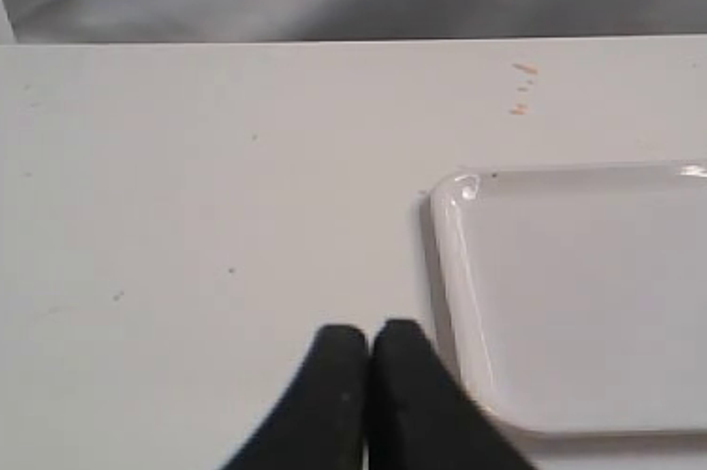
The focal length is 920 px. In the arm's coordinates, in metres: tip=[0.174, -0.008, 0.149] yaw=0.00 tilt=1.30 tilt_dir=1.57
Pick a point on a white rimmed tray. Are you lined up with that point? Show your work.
White rimmed tray: at (692, 296)
Where the gripper would land if lowered straight down: below the picture
Offset right in the picture ≈ 0.150 m
Offset up in the picture ≈ 0.239 m
Picture right, in the arm's axes = (cos(yaw), sin(yaw)) = (cos(0.00), sin(0.00)) = (1.000, 0.000)
Picture up, in the arm's axes = (-sin(yaw), cos(yaw)) = (0.000, 1.000)
Move = offset right × picture right + offset up × picture up = 0.150 × (1.000, 0.000) + 0.239 × (0.000, 1.000) = (0.150, 0.239) m
New position = tip + move = (0.174, -0.008) + (0.150, 0.239) = (0.324, 0.231) m
Length of the move = √(0.150² + 0.239²) = 0.282 m
Lined up (within 0.02 m)? 0.282 ≥ 0.02, so no
